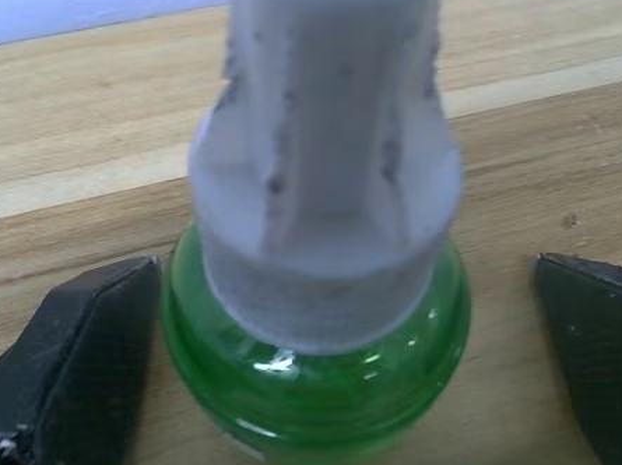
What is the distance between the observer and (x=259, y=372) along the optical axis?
2.66 inches

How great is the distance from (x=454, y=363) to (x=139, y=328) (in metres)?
0.047

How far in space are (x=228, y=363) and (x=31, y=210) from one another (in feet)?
0.225

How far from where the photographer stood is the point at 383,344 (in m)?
0.068

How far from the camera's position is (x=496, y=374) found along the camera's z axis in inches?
3.80

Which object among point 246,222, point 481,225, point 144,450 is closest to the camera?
point 246,222

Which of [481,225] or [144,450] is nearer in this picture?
[144,450]

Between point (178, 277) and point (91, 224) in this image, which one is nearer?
point (178, 277)

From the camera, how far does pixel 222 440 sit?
0.086 meters

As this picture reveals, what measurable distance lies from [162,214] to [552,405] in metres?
0.082

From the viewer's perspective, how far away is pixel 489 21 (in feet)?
0.504

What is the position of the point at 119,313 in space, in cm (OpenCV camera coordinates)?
(-2.7, 1.1, 7.7)

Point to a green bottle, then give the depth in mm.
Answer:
[319, 358], 65 mm

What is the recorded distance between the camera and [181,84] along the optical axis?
0.449ft

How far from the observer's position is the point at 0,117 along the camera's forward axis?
0.129 meters

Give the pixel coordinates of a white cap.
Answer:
(327, 134)

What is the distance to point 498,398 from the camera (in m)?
0.094

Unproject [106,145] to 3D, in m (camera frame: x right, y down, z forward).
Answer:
(-0.046, -0.020, 0.124)
